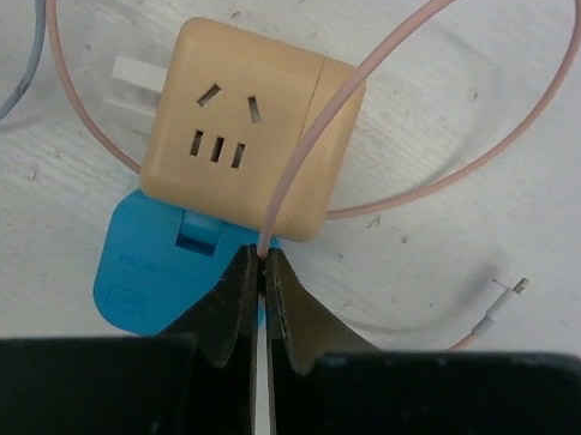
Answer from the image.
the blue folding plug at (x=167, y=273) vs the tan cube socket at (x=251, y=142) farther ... The blue folding plug.
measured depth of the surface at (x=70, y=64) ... 18.3 centimetres.
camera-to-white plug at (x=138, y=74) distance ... 17.1 centimetres.
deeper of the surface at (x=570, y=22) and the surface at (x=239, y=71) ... The surface at (x=570, y=22).
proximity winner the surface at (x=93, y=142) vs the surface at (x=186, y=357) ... The surface at (x=186, y=357).
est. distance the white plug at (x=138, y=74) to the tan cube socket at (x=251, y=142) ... 6.4 centimetres.
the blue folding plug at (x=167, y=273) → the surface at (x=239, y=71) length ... 8.0 centimetres.
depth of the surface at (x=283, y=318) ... 9.0 centimetres.
